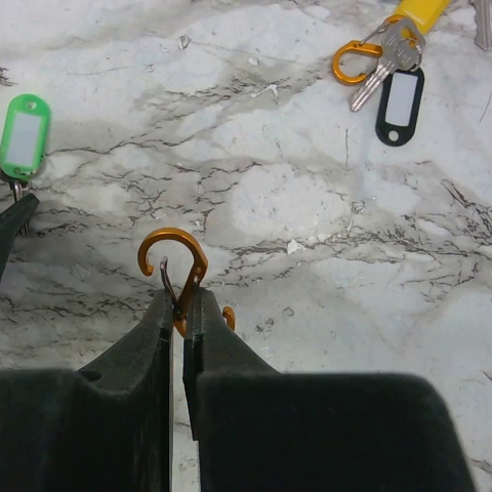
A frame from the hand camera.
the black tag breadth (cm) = 2
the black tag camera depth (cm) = 23
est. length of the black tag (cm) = 4
